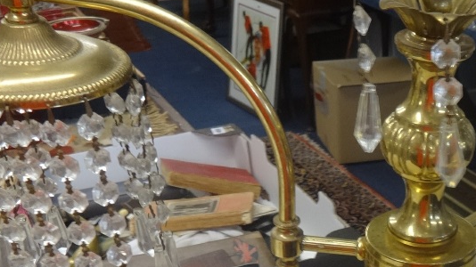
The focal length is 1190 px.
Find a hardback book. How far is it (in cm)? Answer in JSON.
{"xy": [209, 177], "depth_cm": 181.2}
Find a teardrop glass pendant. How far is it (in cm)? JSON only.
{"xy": [368, 118], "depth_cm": 94.1}
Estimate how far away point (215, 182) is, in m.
1.802
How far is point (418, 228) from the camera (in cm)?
97.9
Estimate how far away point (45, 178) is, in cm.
86.4
